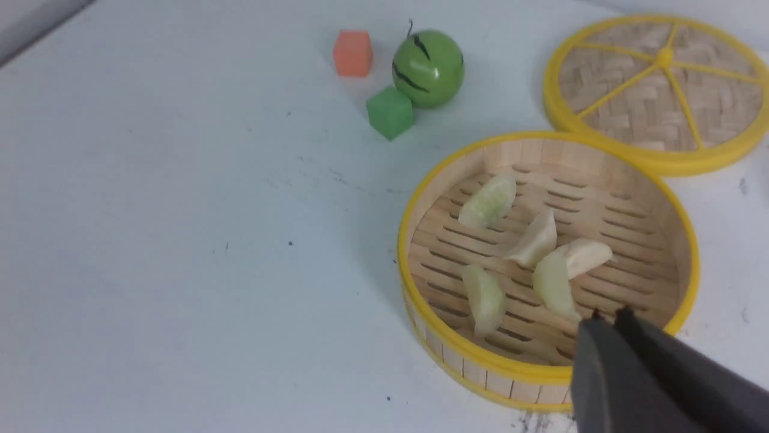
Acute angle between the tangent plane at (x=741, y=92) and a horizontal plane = 14°
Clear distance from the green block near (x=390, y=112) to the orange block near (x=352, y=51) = 7 cm
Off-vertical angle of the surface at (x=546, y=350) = 84°
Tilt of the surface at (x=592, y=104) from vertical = 79°
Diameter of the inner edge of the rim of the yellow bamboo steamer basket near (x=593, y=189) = 21 cm
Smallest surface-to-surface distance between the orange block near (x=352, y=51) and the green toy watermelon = 7 cm
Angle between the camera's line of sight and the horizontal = 53°
